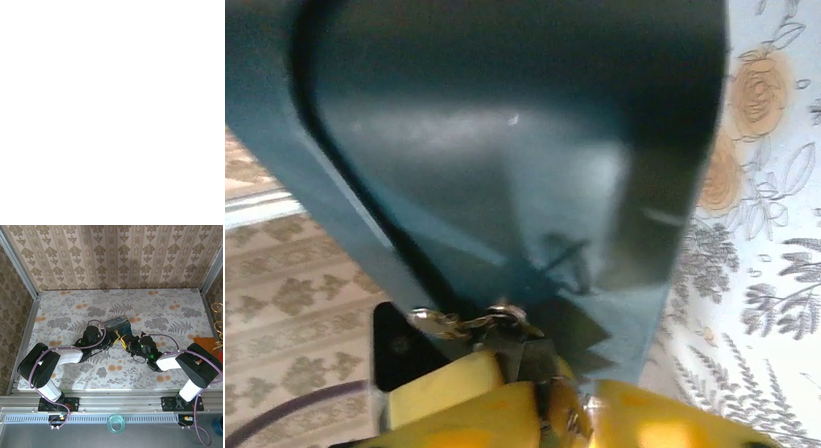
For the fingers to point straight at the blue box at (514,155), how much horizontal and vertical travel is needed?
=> Left: 0.008 metres / up: 0.059 metres.
